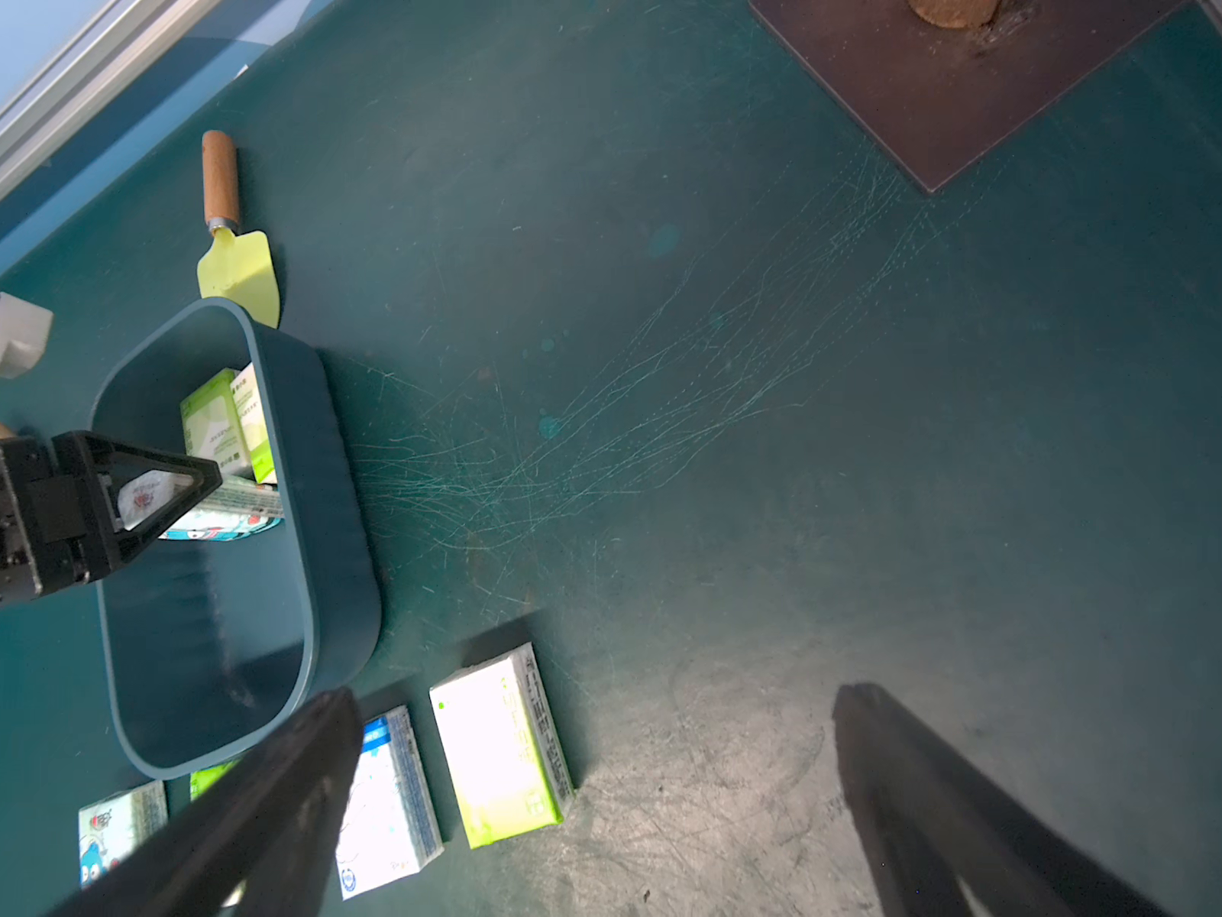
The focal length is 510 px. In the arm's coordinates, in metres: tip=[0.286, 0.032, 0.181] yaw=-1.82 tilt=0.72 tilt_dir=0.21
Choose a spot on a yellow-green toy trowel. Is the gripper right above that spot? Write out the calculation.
Yellow-green toy trowel: pixel (237, 269)
Where the gripper would land: (713, 605)
Error right in the picture ≈ -0.352 m
Error up in the picture ≈ 0.216 m
Picture right, in the arm's axes = (cos(yaw), sin(yaw)) = (cos(-1.82), sin(-1.82)) = (-0.247, -0.969)
Picture up, in the arm's axes = (-sin(yaw), cos(yaw)) = (0.969, -0.247)
Move = error right × picture right + error up × picture up = -0.352 × (-0.247, -0.969) + 0.216 × (0.969, -0.247) = (0.296, 0.288) m
New position = tip + move = (0.286, 0.032) + (0.296, 0.288) = (0.582, 0.320) m
Length of the move = √(0.296² + 0.288²) = 0.413 m
Lined up (within 0.02 m)? 0.413 ≥ 0.02, so no
